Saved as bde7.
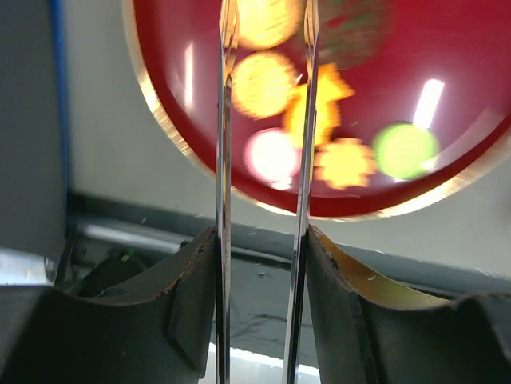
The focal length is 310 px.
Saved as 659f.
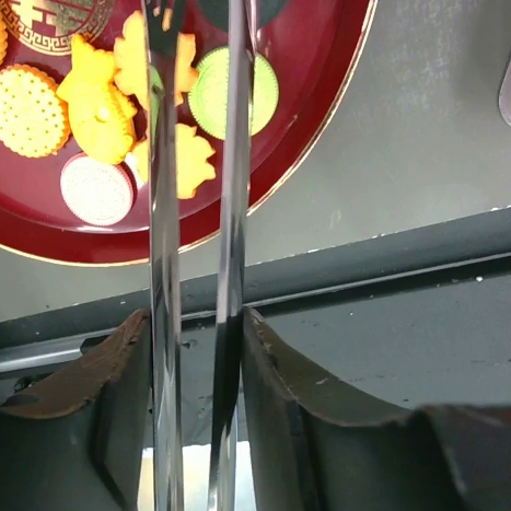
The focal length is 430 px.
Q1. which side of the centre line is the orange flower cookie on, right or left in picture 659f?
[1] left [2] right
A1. 1

